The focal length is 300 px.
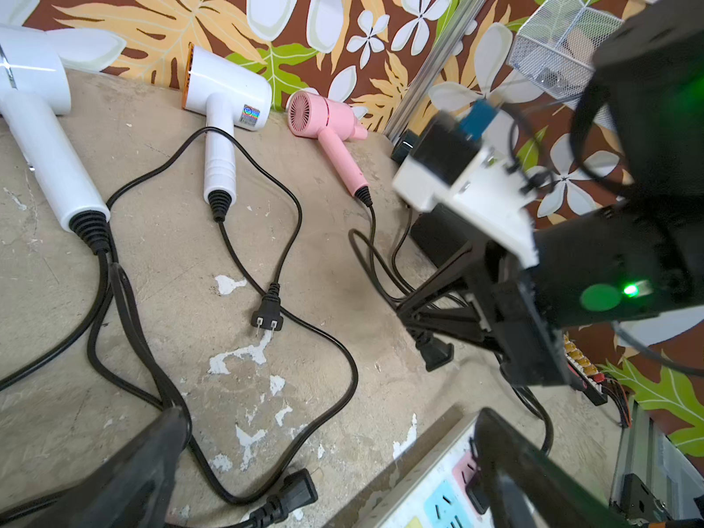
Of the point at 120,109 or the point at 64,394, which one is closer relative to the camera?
the point at 64,394

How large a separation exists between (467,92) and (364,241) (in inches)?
19.51

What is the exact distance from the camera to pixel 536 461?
74 millimetres

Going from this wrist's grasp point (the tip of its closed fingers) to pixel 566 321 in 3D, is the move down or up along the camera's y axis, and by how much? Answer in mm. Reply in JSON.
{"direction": "up", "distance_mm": 19}

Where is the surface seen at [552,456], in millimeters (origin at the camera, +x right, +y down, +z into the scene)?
(235, 213, 369)

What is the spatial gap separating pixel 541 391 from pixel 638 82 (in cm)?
43.3

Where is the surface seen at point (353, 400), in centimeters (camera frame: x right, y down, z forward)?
(0.1, 11.6, 27.2)

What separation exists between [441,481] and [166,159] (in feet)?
1.32

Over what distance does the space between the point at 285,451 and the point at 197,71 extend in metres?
0.41

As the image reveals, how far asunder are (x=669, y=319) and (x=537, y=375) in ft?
1.82

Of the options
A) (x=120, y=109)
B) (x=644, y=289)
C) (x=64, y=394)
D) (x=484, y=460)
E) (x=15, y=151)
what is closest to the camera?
(x=484, y=460)

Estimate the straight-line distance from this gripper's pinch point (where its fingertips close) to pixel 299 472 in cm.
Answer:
13.1

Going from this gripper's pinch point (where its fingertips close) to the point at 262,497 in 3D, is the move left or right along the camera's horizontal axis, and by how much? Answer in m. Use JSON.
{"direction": "left", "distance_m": 0.054}

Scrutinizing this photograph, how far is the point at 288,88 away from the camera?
1.869 feet

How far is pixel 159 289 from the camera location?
0.776ft

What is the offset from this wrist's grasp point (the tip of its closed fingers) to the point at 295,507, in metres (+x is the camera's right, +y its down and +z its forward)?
(-0.029, 0.091, 0.086)

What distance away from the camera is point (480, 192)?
16.5 centimetres

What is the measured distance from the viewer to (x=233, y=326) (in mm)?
253

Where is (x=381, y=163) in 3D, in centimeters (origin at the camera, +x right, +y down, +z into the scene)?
(6.1, -20.4, 64.2)

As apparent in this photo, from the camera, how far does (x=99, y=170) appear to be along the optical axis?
0.890 feet

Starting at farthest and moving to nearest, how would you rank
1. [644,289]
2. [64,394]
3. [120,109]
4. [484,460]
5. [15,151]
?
[120,109] → [15,151] → [64,394] → [644,289] → [484,460]

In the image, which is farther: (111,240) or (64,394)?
(111,240)

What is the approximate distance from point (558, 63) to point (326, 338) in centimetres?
56.0

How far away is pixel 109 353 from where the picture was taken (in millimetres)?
194

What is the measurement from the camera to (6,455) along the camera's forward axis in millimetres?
145

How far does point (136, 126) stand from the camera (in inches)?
13.08
